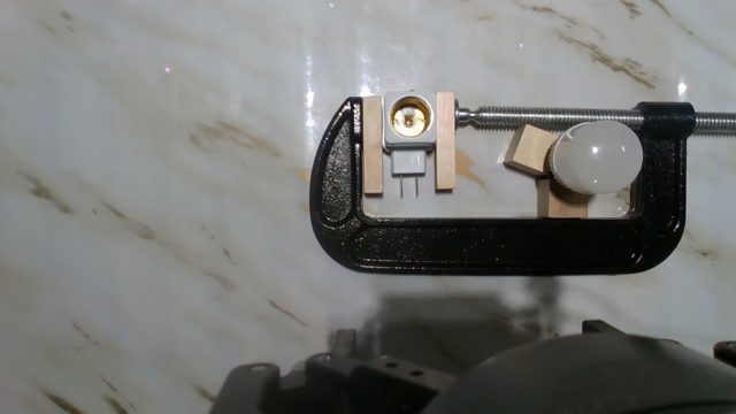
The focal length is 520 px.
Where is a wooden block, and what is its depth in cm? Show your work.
Location: (533, 142)
Endpoints: (524, 172), (540, 129)
Span in the image = √((540 − 524)² + (172 − 129)²) = 46 px
Actual span ≈ 3.5 cm
Distance = focal length × actual span ÷ span in the image = 520 × 3.5 ÷ 46 = 39.6 cm
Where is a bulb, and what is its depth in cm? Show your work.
Location: (596, 156)
Endpoints: (596, 122), (596, 193)
Span in the image = 193 − 122 = 71 px
Actual span ≈ 4.7 cm
Distance = focal length × actual span ÷ span in the image = 520 × 4.7 ÷ 71 = 34.4 cm
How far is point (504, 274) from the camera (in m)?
0.414
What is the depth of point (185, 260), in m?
0.426
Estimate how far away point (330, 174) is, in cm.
41.1
